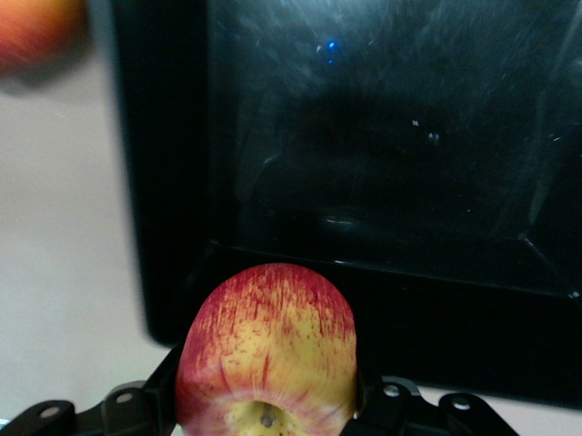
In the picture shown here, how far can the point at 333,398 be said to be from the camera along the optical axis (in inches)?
4.55

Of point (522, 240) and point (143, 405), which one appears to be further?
point (522, 240)

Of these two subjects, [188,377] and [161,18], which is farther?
[161,18]

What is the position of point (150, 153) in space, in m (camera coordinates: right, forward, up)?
(-0.077, 0.187, 0.036)

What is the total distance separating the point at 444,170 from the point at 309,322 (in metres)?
0.168

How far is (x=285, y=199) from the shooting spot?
0.266m

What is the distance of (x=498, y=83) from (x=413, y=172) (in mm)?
73

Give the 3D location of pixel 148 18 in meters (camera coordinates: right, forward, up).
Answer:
(-0.068, 0.164, 0.096)

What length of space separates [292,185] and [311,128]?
1.76 inches

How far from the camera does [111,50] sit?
0.149 m

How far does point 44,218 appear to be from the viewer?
0.992 feet

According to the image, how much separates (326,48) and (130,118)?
121mm

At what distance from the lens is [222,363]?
4.49 inches

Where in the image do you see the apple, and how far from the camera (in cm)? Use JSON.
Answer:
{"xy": [265, 349], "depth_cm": 11.5}

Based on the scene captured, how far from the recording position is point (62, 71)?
0.236 metres

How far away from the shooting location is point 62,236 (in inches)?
12.24

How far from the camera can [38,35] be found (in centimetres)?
18.9

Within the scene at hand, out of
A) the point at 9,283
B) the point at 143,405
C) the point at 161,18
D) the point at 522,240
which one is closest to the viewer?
the point at 143,405
